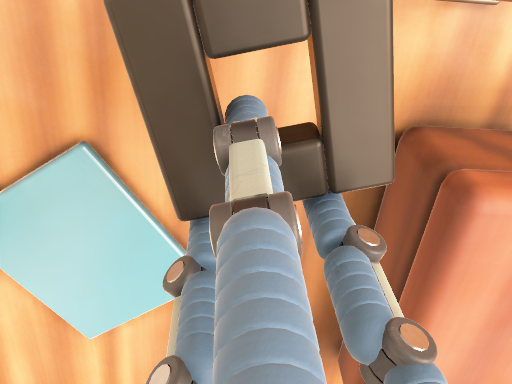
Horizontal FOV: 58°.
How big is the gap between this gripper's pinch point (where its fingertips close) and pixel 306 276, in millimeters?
174

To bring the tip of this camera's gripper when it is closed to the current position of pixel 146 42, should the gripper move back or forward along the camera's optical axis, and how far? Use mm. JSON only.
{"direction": "back", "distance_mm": 37}

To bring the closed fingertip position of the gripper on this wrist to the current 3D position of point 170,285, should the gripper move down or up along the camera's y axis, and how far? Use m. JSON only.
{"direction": "down", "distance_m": 0.032}

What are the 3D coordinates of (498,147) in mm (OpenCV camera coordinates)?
(129, -24, 246)

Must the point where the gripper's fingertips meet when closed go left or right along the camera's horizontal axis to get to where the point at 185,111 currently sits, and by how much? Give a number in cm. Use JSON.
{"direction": "left", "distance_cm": 2.5}

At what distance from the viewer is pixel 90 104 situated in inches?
10.04

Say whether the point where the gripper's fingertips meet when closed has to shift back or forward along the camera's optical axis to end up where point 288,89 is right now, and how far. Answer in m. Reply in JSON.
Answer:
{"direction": "forward", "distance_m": 0.080}

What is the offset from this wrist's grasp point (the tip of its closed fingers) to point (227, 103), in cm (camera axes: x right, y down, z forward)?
(-1.8, -5.0, 8.3)

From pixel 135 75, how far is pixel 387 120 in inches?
3.35

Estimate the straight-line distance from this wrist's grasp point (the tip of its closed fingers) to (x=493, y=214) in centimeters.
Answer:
10.3

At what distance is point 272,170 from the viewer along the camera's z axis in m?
0.122

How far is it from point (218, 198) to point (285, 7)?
71 millimetres

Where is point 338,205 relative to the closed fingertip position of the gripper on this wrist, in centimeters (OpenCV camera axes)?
(2.9, 0.5, -0.5)

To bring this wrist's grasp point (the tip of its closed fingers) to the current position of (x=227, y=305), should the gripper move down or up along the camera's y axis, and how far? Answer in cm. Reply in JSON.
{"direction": "down", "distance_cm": 1.7}

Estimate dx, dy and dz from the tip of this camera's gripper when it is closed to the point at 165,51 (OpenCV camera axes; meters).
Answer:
(-0.030, -0.043, -0.035)

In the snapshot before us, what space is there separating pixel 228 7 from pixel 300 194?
7.1 centimetres

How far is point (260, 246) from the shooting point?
0.080m

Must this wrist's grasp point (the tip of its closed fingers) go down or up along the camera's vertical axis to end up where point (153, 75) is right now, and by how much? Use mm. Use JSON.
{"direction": "up", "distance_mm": 37}

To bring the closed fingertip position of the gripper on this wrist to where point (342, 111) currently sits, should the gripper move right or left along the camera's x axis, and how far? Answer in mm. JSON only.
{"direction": "right", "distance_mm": 27}

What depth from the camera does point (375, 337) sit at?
0.405 feet
